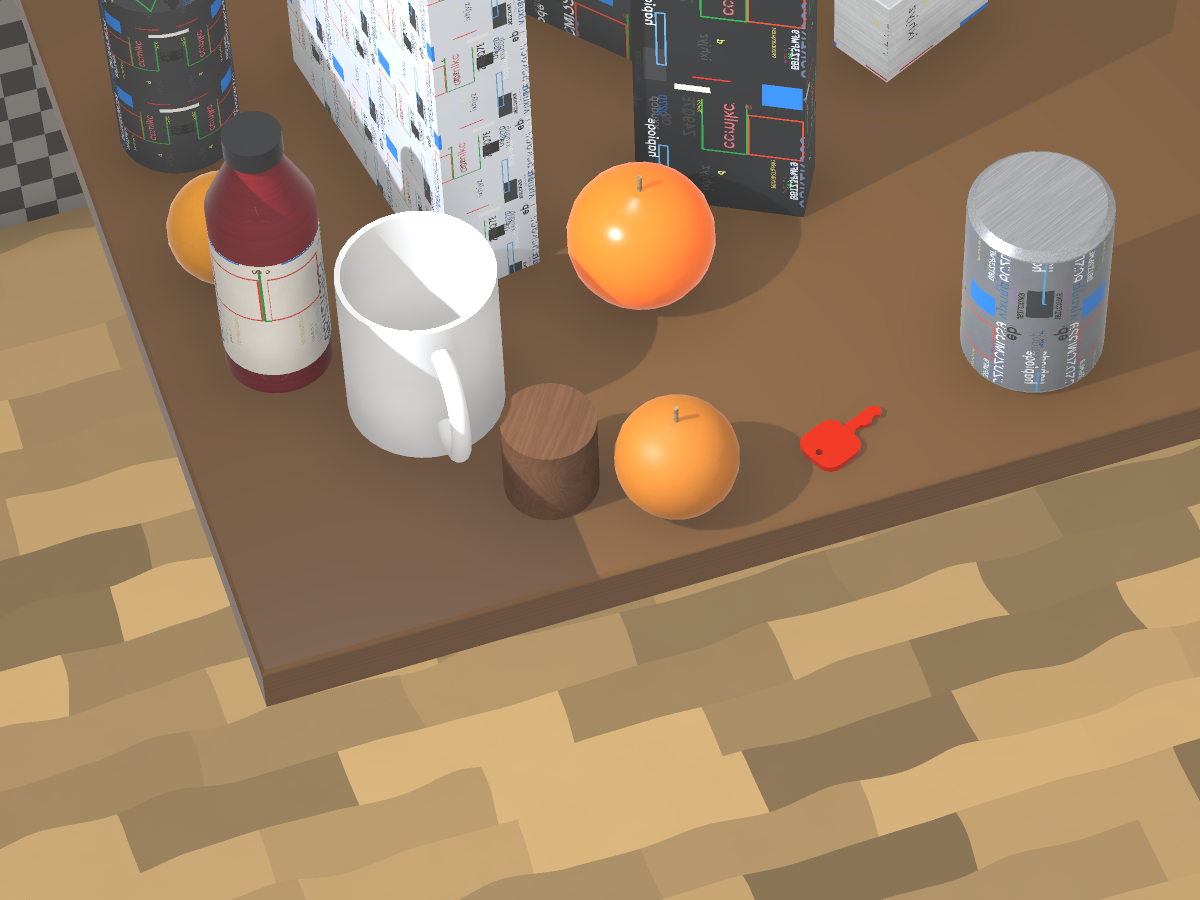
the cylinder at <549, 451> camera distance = 7.5 feet
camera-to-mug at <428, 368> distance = 7.5 feet
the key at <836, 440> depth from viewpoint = 7.7 feet
